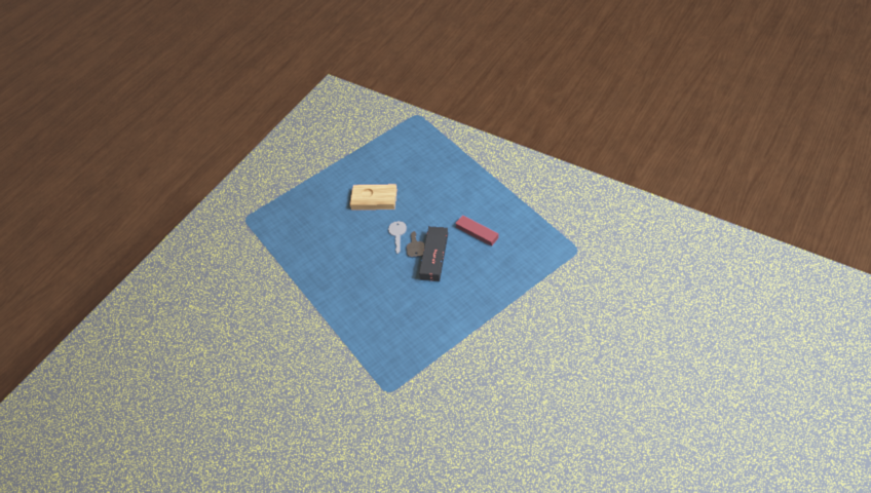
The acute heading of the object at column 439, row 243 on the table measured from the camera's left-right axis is 81 deg.
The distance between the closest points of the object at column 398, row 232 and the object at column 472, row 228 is 7 centimetres.
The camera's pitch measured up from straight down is 36 deg.
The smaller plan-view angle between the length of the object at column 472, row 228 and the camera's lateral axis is 36 deg.
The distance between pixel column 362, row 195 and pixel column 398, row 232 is 9 centimetres.
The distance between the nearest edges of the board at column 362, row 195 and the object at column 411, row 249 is 5 centimetres.
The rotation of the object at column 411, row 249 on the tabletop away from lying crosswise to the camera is 84 deg.
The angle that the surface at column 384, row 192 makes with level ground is 0 deg.
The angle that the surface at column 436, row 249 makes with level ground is 0 deg.
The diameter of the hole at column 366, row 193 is 2 centimetres.
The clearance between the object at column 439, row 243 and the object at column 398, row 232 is 3 centimetres.
